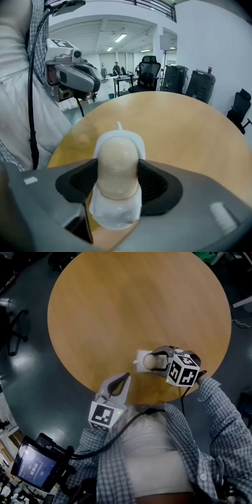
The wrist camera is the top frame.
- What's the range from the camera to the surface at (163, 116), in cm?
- roughly 27.1 centimetres
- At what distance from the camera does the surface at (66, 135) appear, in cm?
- roughly 19.1 centimetres
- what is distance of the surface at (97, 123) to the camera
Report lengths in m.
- roughly 0.236 metres
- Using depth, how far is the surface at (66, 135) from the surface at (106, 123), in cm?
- roughly 13.7 centimetres
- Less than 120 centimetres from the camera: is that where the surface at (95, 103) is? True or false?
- false
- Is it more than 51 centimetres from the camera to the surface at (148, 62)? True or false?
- true
